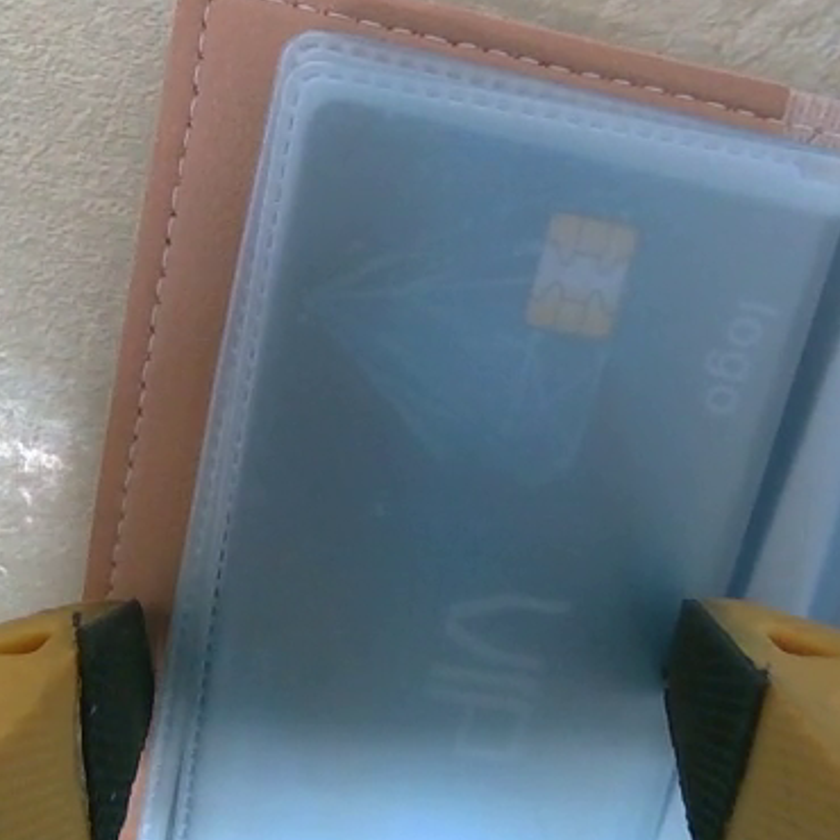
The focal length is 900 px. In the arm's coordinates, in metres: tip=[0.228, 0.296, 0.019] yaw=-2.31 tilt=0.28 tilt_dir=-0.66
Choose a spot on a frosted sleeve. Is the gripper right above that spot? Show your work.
Frosted sleeve: at (366, 144)
Where the gripper would land: (410, 629)
Error right in the image ≈ -0.005 m
Error up in the image ≈ 0.051 m
Image right, in the arm's axes = (cos(yaw), sin(yaw)) = (cos(-2.31), sin(-2.31)) = (-0.674, -0.739)
Image up, in the arm's axes = (-sin(yaw), cos(yaw)) = (0.739, -0.674)
Move = error right · image right + error up · image up = -0.005 · (-0.674, -0.739) + 0.051 · (0.739, -0.674) = (0.041, -0.031) m
Goal = tip + move = (0.228, 0.296) + (0.041, -0.031) = (0.269, 0.265) m
Length of the move = √(0.041² + (-0.031)²) = 0.051 m
Lined up (within 0.02 m)? 0.051 ≥ 0.02, so no
